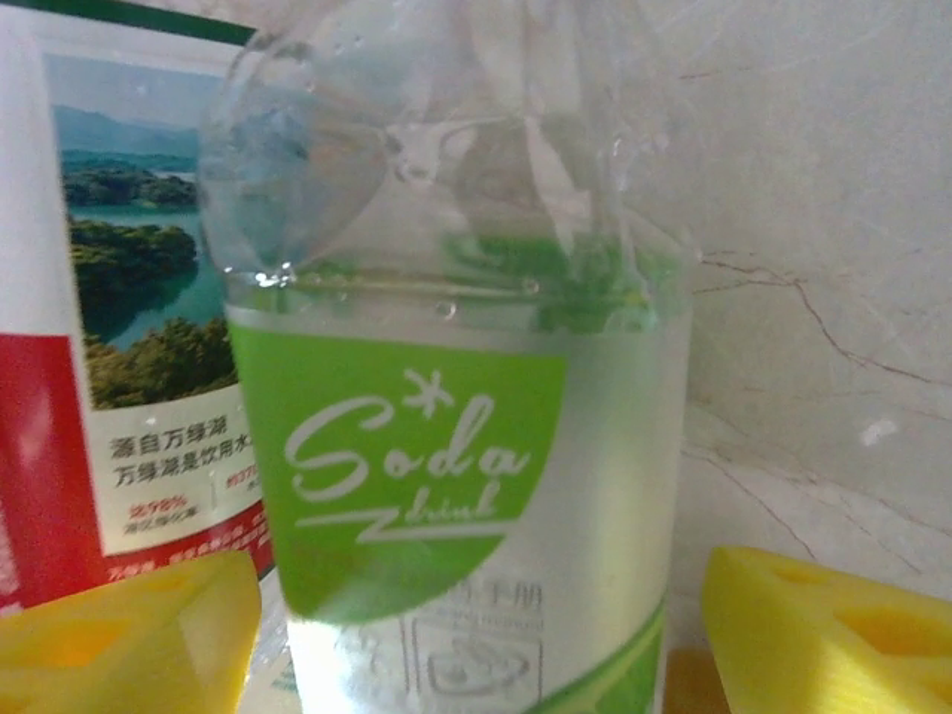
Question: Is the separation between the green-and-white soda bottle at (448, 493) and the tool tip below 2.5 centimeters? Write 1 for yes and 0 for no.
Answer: 0

